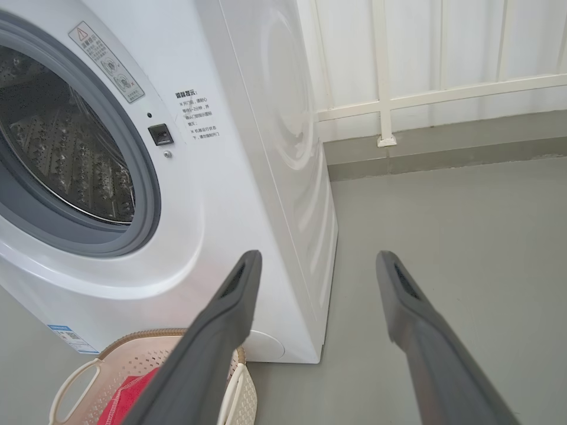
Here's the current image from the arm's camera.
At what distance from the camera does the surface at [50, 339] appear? Approximately 81.0 cm
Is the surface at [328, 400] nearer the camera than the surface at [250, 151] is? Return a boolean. False
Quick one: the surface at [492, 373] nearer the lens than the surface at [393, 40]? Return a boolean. True
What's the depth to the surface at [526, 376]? Approximately 41.5 cm
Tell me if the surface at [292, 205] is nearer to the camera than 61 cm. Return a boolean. True
